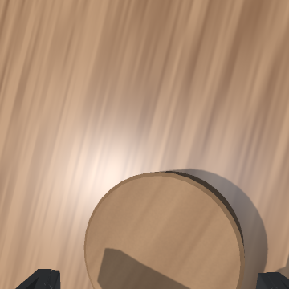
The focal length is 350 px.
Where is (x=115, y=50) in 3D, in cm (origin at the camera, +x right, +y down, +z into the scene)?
(-1.2, -4.0, 14.8)

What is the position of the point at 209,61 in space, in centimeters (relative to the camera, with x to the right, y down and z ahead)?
(2.6, -3.3, 13.8)

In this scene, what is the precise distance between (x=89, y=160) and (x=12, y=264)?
61mm

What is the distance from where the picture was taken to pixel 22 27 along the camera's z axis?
16.2 cm

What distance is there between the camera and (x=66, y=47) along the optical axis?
6.10 inches

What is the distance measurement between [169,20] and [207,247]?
0.09 metres

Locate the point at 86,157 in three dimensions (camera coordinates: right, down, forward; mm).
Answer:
(-25, 5, 149)

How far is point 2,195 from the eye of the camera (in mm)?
159

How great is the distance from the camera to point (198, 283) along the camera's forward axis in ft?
0.37

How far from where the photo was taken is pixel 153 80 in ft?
0.47

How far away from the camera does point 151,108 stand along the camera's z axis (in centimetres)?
14.3

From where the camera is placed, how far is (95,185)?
0.484 feet

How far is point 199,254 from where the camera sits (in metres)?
0.11

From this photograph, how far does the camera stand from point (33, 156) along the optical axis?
6.15 inches
